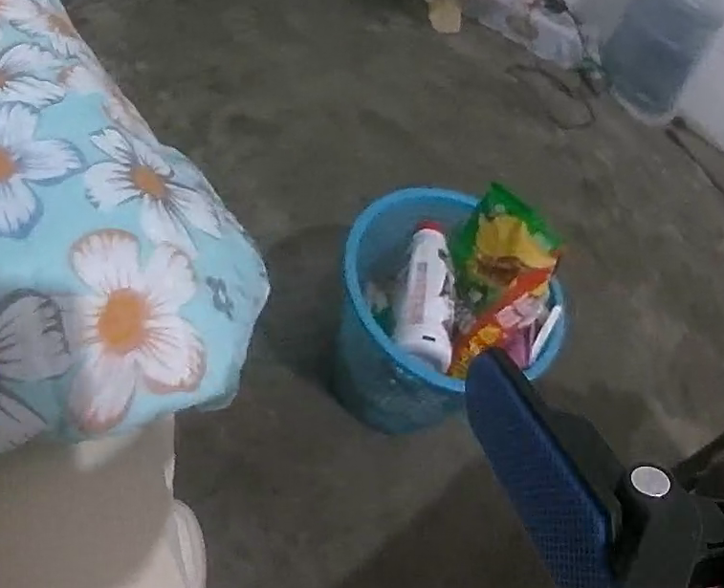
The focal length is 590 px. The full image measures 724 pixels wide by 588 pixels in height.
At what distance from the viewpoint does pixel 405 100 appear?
111.0cm

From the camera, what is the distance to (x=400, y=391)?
58.8cm

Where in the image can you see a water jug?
(664, 38)

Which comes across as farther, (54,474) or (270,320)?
(270,320)

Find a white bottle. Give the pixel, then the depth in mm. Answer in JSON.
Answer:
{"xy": [425, 301], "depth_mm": 574}

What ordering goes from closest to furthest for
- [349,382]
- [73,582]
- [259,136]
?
[73,582] < [349,382] < [259,136]

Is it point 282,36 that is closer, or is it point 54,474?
point 54,474

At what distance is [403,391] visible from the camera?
0.585 m

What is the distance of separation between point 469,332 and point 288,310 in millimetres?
278

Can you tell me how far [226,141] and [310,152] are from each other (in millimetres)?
141

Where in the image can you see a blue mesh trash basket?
[365, 382]

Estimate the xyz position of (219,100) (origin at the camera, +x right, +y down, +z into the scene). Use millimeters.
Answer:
(-243, -334, 958)

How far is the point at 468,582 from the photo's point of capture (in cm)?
64.2

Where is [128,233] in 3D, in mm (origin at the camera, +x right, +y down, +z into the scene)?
(-83, -21, 198)

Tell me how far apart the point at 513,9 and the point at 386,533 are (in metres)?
1.252

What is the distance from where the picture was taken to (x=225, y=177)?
867 mm

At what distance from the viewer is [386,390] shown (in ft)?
1.986

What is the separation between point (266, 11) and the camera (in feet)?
3.829

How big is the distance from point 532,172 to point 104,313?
1.034 m

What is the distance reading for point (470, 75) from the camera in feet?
4.050
